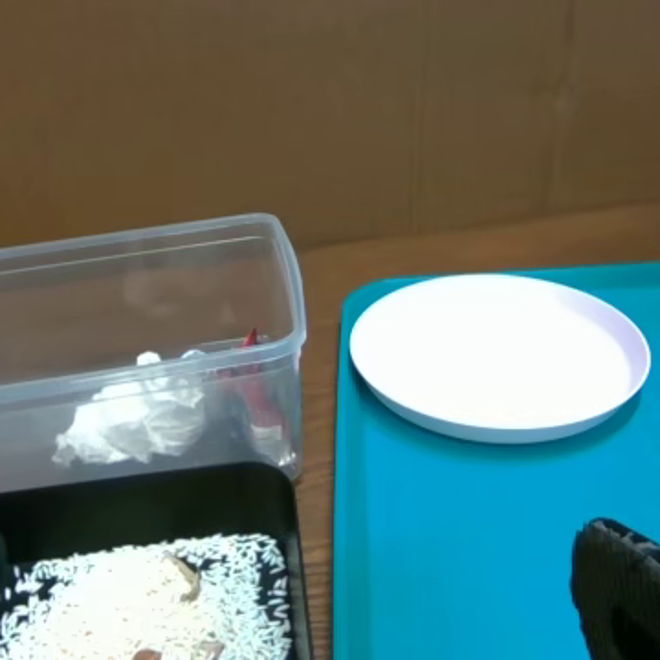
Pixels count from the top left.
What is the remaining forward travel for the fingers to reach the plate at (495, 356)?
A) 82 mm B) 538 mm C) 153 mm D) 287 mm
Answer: D
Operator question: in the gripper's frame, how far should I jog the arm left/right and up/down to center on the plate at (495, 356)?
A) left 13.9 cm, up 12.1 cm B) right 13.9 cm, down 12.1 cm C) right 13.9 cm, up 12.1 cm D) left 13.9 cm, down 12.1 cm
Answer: B
